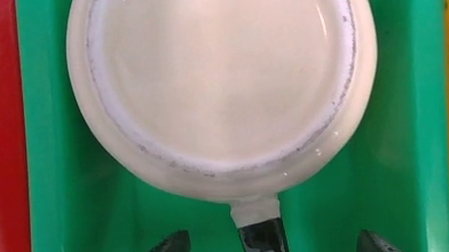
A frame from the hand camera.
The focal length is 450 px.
1. lateral delta fingertips to the white mug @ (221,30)
Roughly is fine.
13 millimeters left
2. How far must the jaws travel forward to reach the level of the white mug?
A: 13 millimeters
B: 3 millimeters
C: 27 millimeters
D: 6 millimeters
C: 27 millimeters
